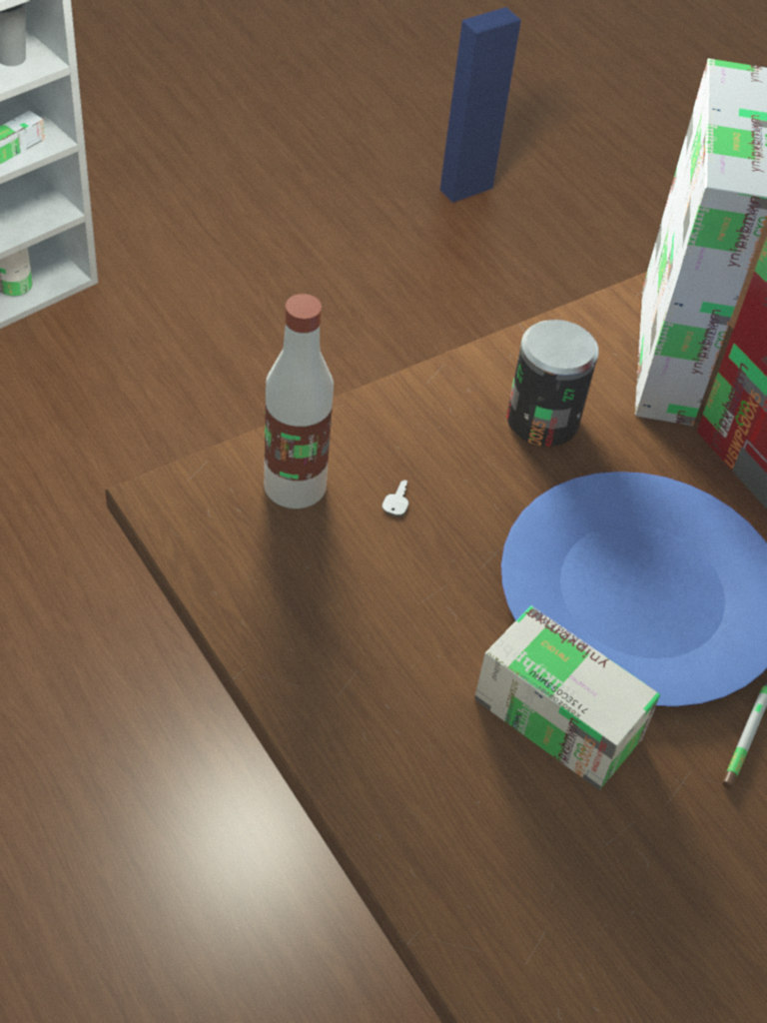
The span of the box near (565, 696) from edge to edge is 0.10 meters.
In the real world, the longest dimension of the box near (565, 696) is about 0.15 meters.
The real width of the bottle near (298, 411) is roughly 0.06 meters.
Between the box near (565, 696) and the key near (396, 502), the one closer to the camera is the box.
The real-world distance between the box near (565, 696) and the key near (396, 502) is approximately 0.29 meters.
